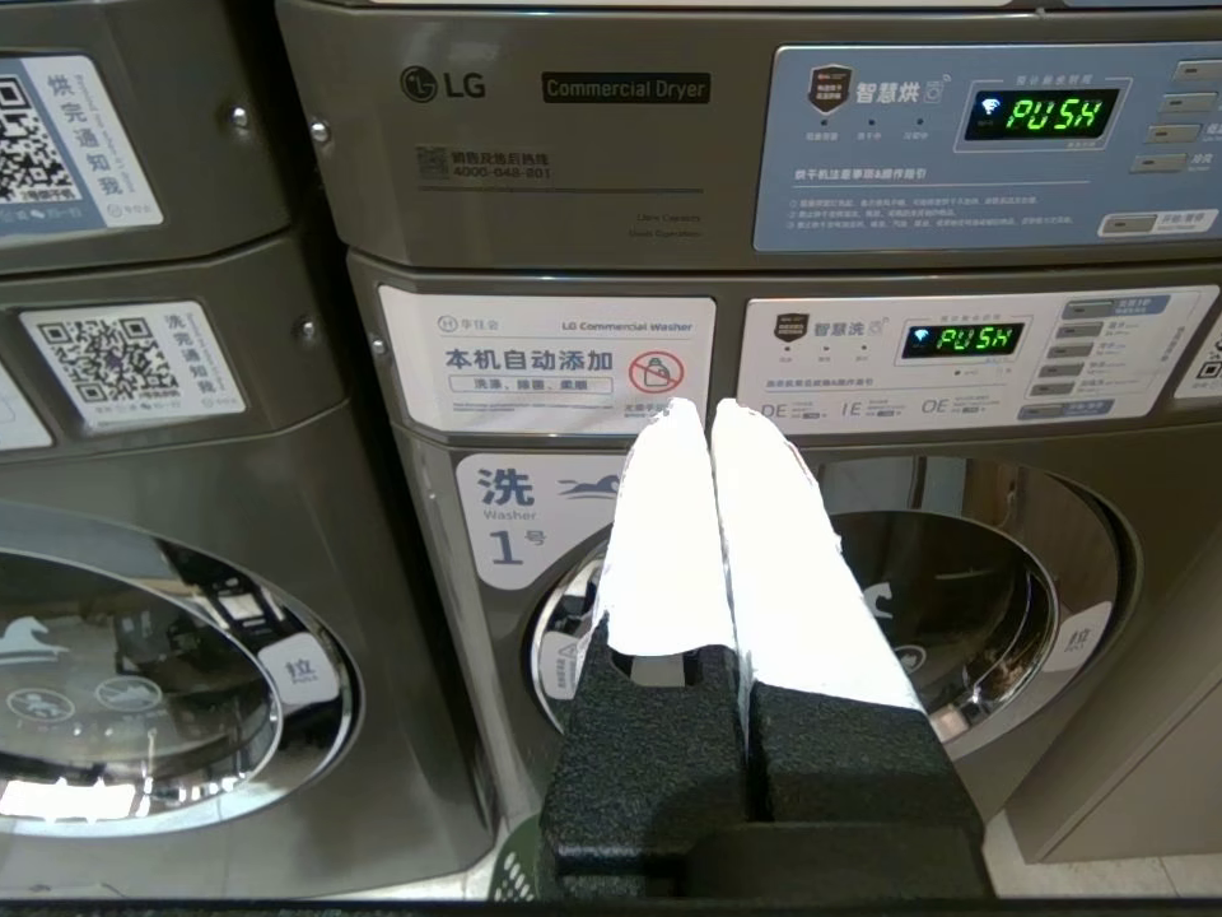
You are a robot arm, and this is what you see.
**Does the QR sticker @ [135, 358] measure wider than 0.073 metres across?
A. No
B. Yes**
B.

**What is the depth value of the green display @ [1018, 112]?
A. 0.22 metres
B. 0.40 metres**
B.

